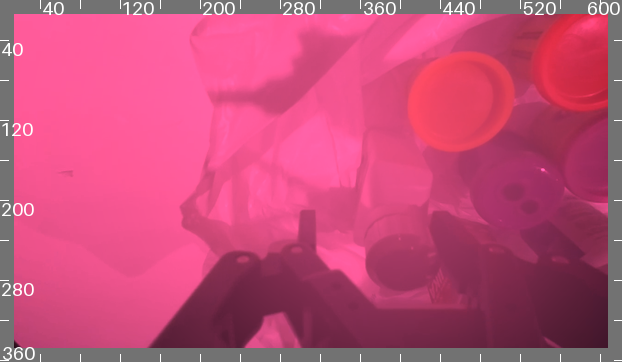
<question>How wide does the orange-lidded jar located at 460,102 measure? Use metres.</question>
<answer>0.05 m.</answer>
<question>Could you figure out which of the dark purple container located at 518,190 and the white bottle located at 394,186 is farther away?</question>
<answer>The dark purple container.</answer>
